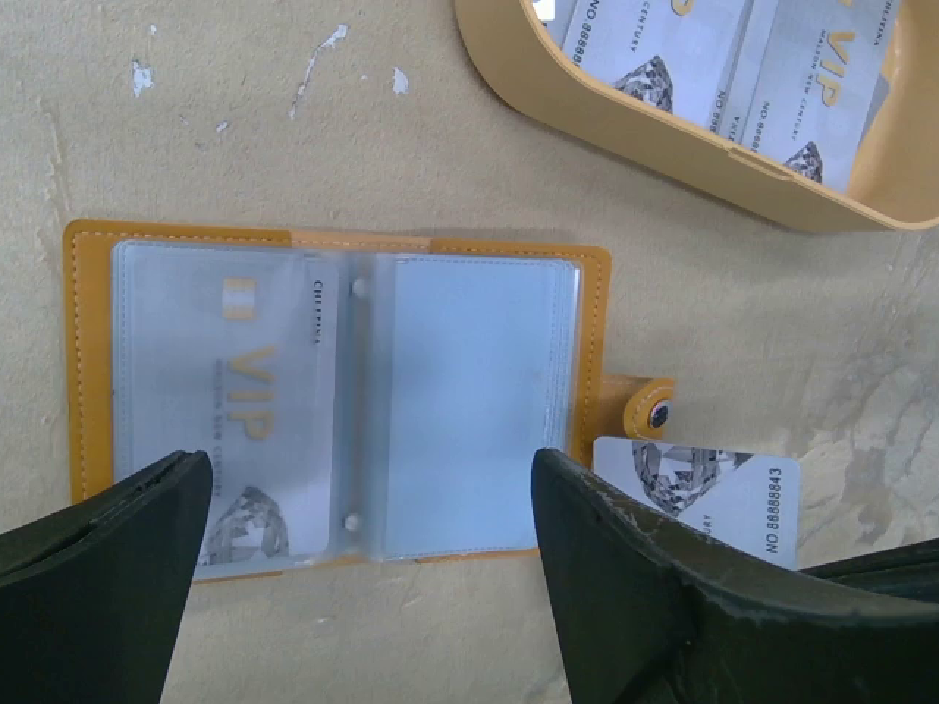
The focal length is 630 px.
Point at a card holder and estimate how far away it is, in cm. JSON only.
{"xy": [367, 363], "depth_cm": 18.3}
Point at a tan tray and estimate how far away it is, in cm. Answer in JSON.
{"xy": [938, 131], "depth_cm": 22.2}
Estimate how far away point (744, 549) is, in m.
0.170
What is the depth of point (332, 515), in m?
0.187
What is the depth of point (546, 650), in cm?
23.5
